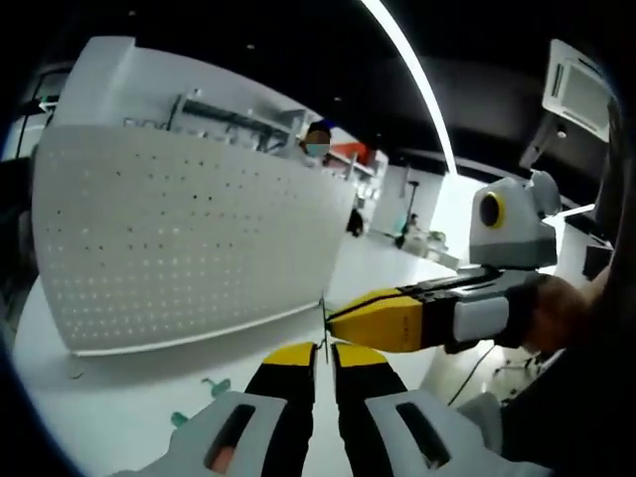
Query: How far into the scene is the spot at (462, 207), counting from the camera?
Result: The spot at (462, 207) sits about 448.1 cm away.
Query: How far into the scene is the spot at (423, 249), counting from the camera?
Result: The spot at (423, 249) sits about 313.8 cm away.
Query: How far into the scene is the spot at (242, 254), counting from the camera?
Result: The spot at (242, 254) sits about 37.9 cm away.
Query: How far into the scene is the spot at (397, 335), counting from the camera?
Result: The spot at (397, 335) sits about 9.2 cm away.
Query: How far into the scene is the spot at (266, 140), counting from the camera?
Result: The spot at (266, 140) sits about 281.8 cm away.
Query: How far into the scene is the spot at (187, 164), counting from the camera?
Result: The spot at (187, 164) sits about 24.8 cm away.
